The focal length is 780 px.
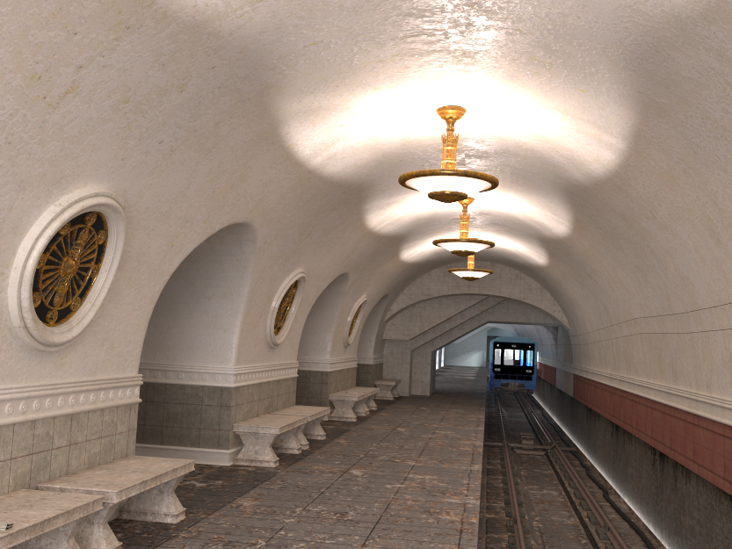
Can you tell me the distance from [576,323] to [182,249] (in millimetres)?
14177

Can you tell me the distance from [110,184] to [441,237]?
38.3ft

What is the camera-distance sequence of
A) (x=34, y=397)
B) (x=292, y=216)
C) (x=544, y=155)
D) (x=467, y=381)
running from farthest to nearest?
(x=467, y=381) > (x=292, y=216) > (x=544, y=155) > (x=34, y=397)

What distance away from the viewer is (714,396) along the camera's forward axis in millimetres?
8217

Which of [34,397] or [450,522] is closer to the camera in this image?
[34,397]

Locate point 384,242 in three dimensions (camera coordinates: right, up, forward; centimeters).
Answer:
(35, 60, 1470)

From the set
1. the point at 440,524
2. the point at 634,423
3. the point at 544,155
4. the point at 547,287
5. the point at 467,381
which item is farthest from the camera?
the point at 467,381

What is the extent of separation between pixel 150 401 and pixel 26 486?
4.51 meters

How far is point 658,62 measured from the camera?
5217 millimetres

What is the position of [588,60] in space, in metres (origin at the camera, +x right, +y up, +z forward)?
(1.66, 1.60, 5.78)

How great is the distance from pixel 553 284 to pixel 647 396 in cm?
785

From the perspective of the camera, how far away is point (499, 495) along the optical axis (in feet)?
45.8

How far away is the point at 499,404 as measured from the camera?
32.8 metres

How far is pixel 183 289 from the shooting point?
390 inches

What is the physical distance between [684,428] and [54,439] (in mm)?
7271

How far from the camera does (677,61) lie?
5.03 meters

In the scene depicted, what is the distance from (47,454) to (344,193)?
545 centimetres

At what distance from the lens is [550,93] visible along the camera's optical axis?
22.3 ft

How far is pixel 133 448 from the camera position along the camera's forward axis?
281 inches

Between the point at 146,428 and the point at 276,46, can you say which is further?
the point at 146,428

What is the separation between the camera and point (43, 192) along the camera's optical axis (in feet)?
16.5

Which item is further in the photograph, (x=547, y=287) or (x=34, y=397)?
(x=547, y=287)

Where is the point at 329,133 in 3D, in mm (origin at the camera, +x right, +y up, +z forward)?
(-363, 1427, 7851)
